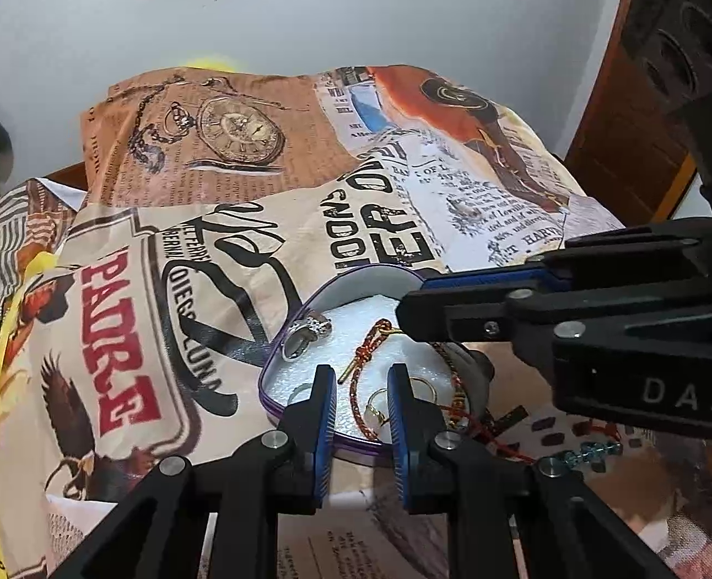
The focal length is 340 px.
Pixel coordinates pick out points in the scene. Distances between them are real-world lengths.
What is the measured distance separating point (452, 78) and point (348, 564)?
1.676m

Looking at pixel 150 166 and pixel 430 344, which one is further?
pixel 150 166

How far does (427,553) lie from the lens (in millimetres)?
112

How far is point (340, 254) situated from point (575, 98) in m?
2.250

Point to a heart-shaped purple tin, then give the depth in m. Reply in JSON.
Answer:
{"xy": [274, 359], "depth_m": 0.146}

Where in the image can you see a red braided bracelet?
(363, 370)

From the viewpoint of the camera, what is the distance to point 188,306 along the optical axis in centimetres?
17.8

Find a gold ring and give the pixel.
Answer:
[377,403]

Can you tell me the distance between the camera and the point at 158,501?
53mm

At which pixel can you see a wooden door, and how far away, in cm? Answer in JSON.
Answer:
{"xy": [633, 156], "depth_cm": 128.8}

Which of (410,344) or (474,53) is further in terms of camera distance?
(474,53)

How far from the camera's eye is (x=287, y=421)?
0.092m

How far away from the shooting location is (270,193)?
38.5cm

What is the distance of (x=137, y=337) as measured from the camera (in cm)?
15.8

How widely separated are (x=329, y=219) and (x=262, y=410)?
0.459ft

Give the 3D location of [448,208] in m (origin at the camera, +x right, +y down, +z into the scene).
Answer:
(0.079, -0.069, 0.275)

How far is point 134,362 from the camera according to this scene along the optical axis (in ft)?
0.487

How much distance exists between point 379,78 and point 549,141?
1.764 meters

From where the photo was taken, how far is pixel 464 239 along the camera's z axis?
24.7cm

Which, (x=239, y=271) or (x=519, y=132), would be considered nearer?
(x=239, y=271)

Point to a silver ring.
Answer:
(308, 329)

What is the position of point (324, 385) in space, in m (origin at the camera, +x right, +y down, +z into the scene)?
(-0.010, 0.032, 0.109)
